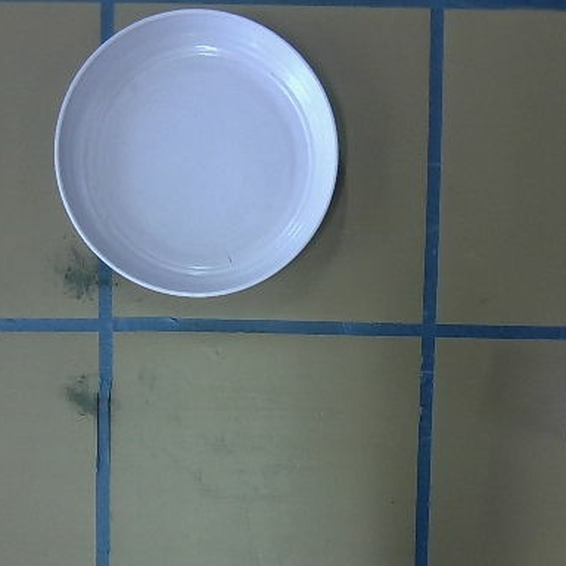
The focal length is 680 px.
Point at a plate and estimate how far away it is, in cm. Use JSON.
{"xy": [198, 131], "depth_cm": 49.4}
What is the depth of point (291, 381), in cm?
50.6
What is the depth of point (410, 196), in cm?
49.8
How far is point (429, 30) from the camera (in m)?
0.49
